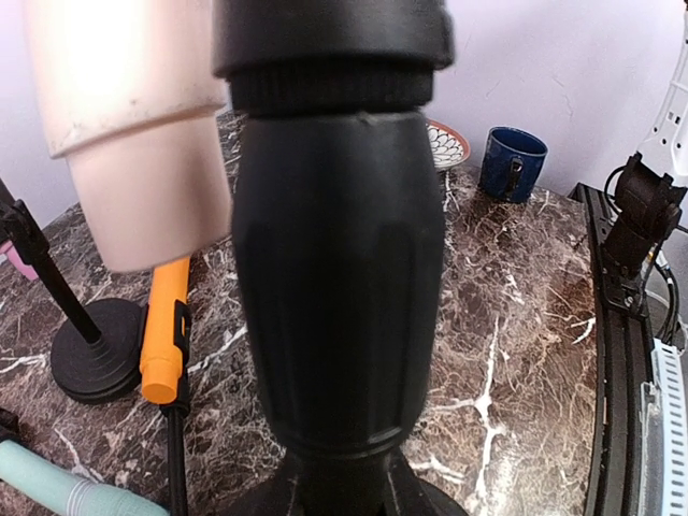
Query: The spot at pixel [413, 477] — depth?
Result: The spot at pixel [413, 477] sits about 6.7cm away.
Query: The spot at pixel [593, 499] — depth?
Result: The spot at pixel [593, 499] sits about 19.8cm away.
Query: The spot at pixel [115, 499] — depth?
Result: The spot at pixel [115, 499] sits about 16.8cm away.
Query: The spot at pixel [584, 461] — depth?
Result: The spot at pixel [584, 461] sits about 22.4cm away.
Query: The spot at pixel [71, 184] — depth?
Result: The spot at pixel [71, 184] sits about 47.5cm away.
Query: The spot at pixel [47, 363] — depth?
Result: The spot at pixel [47, 363] sits about 27.2cm away.
